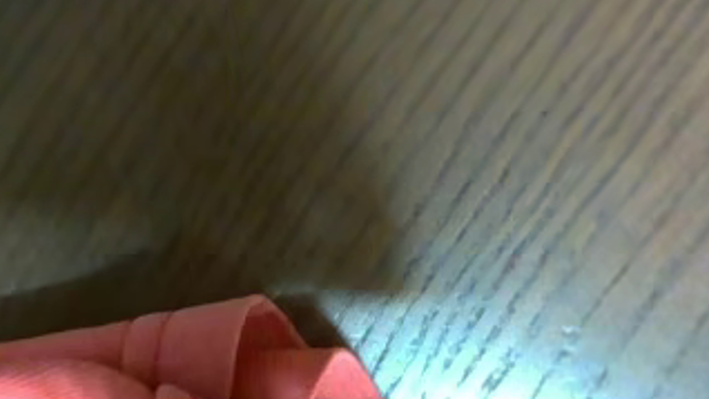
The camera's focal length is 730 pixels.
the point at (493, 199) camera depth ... 126 mm
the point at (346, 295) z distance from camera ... 124 mm
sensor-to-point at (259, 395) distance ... 110 mm
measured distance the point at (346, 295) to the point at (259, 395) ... 24 mm
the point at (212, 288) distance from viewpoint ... 120 mm
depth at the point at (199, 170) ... 116 mm
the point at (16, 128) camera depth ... 109 mm
